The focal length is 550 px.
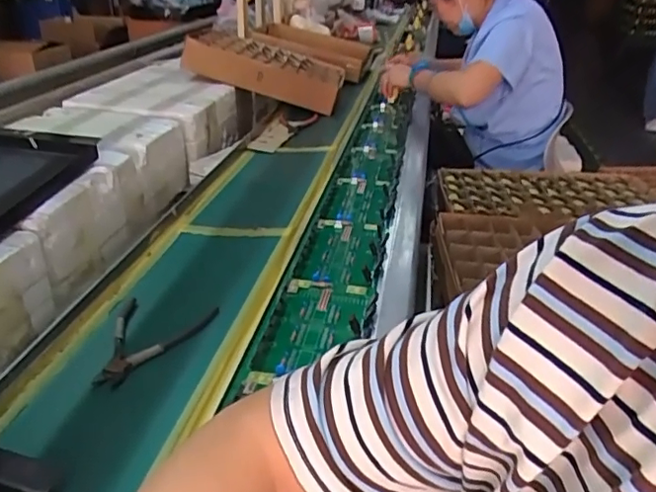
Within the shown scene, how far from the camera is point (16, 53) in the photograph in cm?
230.9

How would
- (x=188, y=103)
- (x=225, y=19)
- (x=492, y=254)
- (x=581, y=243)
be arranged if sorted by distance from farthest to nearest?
1. (x=225, y=19)
2. (x=188, y=103)
3. (x=492, y=254)
4. (x=581, y=243)

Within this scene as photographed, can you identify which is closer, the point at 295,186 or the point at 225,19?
the point at 295,186

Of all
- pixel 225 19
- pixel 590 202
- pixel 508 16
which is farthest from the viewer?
pixel 225 19

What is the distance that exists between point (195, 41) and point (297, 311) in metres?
0.867

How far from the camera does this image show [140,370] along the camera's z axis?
55.4cm

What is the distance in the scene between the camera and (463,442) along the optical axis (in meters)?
0.263

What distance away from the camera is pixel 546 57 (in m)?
1.310

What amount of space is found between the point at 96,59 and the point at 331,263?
5.403ft

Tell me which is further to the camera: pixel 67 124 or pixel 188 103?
pixel 188 103

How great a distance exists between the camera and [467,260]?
0.765 meters

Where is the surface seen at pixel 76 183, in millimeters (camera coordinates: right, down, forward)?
(-366, -91, 800)

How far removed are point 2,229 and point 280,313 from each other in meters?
0.375

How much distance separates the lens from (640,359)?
21.1 cm

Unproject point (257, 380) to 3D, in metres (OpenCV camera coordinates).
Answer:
(-0.071, 0.135, 0.551)

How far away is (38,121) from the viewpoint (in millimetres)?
1031

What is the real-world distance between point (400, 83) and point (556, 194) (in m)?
0.619

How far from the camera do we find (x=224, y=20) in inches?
95.91

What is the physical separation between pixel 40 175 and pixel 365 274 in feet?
1.800

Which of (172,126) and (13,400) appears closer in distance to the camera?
(13,400)

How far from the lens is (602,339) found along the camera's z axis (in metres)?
0.221

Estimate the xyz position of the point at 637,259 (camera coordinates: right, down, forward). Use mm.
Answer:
(127, 5, 226)

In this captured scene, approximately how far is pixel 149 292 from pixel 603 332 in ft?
1.848
